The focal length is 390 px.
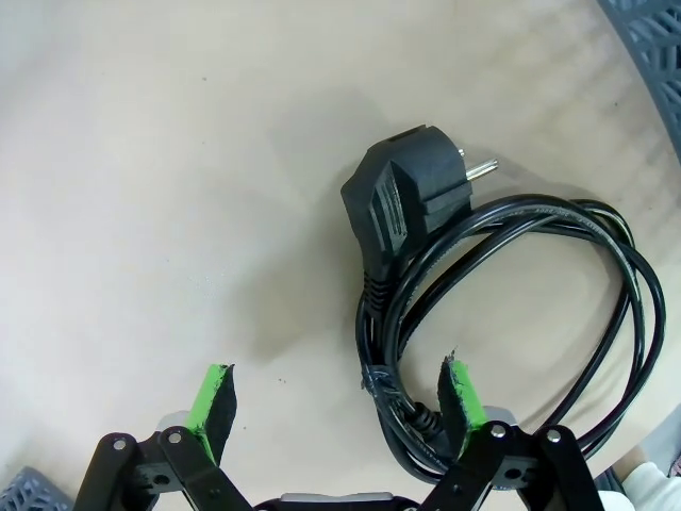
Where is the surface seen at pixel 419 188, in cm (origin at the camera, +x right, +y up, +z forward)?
(2.4, 2.3, 11.3)

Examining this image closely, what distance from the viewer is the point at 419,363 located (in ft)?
0.57

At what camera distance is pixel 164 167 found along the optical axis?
14.6 centimetres

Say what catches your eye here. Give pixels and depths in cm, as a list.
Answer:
- plug (414, 203): 11.6 cm
- coil (553, 267): 16.0 cm

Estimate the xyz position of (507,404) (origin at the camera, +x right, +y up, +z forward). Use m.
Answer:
(0.089, -0.074, 0.183)

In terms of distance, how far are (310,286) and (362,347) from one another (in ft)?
0.11

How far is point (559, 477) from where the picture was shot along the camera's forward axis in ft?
0.23

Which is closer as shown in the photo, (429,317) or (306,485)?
(429,317)

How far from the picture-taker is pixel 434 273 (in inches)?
6.19

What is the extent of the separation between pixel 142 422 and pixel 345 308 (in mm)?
137

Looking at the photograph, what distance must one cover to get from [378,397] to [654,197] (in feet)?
0.57

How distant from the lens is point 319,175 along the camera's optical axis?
14.7cm

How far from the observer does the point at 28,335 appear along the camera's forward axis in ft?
0.56

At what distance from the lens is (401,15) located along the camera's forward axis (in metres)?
0.13

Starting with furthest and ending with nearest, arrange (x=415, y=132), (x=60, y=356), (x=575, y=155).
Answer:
1. (x=60, y=356)
2. (x=575, y=155)
3. (x=415, y=132)

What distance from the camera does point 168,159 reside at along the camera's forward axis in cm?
14.4

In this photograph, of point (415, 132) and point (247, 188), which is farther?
point (247, 188)

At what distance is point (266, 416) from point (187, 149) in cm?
13.2
